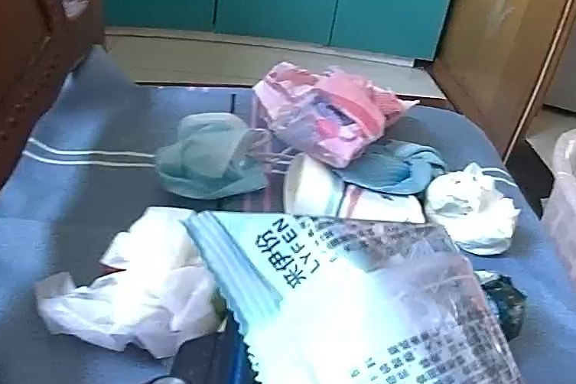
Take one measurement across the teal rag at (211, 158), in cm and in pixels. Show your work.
Real size ≈ 6.1 cm
Opposite edges: (211, 112), (211, 199)
Size in pixels = 199 - 112 = 87 px
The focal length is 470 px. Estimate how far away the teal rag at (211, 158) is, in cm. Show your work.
Depth = focal length * real size / size in pixels = 470 * 6.1 / 87 = 33.0 cm
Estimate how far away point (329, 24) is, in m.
1.610
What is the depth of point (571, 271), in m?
0.331
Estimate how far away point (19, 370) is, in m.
0.205
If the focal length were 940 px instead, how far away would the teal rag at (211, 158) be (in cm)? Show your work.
Depth = focal length * real size / size in pixels = 940 * 6.1 / 87 = 65.9 cm
